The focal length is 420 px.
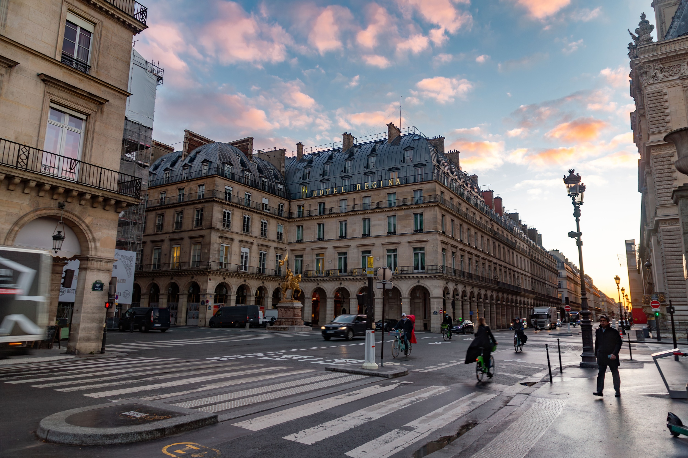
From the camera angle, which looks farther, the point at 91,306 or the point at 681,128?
the point at 91,306

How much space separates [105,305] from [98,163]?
17.2ft

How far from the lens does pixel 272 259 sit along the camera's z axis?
54.2 metres

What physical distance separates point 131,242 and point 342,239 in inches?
937

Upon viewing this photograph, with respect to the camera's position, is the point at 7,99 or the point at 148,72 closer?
the point at 7,99

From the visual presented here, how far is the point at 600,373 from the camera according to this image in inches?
325

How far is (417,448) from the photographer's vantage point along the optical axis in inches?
208

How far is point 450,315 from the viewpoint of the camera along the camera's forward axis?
4753cm

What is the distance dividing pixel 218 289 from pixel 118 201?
3397 cm

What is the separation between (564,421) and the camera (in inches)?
253

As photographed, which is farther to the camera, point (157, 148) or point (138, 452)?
point (157, 148)

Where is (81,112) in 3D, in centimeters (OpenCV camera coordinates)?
(-952, -421, 1530)

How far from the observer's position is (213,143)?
5350cm

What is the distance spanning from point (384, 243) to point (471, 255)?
13.3m

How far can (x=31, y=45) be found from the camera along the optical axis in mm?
13883

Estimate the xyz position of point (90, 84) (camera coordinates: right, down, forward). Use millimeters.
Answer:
(-9309, -5322, 15508)

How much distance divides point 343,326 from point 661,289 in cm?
2810

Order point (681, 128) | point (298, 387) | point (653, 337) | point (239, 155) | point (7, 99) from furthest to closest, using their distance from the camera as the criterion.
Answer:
1. point (239, 155)
2. point (653, 337)
3. point (7, 99)
4. point (298, 387)
5. point (681, 128)

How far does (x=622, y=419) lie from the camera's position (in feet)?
21.2

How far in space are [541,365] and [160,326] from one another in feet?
87.4

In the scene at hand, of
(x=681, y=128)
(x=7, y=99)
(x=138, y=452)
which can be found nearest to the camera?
(x=138, y=452)

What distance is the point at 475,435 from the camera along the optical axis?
5.83 m

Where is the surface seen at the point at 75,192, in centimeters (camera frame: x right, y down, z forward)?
(-908, -123, 1429)
